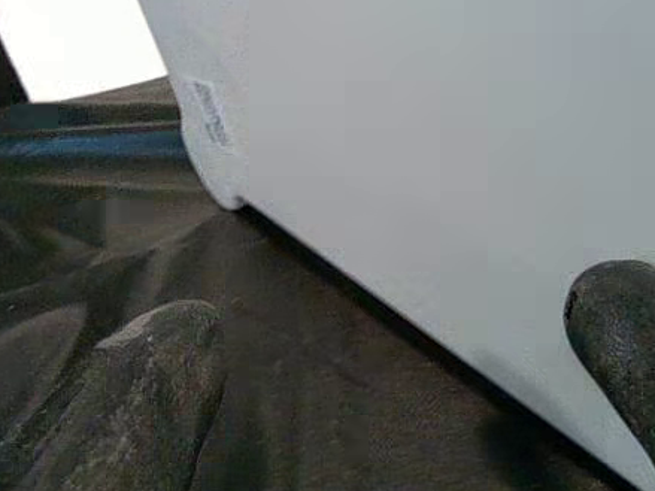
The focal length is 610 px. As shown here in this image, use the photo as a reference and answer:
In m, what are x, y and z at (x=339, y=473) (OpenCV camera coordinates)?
(0.004, 0.064, 0.171)

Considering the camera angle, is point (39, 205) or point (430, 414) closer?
point (430, 414)

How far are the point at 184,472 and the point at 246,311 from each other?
0.533ft

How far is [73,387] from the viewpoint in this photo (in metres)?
0.07

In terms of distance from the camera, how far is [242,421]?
0.19 m

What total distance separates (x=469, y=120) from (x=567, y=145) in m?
0.02

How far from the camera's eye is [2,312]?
0.876 feet

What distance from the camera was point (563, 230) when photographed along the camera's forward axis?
111mm

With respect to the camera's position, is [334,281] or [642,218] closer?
[642,218]

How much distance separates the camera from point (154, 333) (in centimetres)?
8.4

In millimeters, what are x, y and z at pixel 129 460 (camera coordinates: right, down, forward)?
(-21, 23, 67)

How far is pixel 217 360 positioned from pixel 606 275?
0.207 ft

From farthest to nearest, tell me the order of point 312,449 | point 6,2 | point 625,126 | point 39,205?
point 6,2 > point 39,205 > point 312,449 > point 625,126

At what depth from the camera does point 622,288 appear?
87 millimetres

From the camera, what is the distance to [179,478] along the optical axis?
0.08 metres

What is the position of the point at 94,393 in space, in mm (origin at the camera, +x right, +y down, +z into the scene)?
(-26, 17, 70)

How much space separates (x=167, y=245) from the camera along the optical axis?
0.29 metres

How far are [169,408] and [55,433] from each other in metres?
0.02

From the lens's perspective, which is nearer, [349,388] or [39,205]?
[349,388]

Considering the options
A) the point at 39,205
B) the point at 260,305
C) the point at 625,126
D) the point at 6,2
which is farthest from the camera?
the point at 6,2

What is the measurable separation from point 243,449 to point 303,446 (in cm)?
1.8

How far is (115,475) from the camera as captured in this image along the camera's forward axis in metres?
0.06
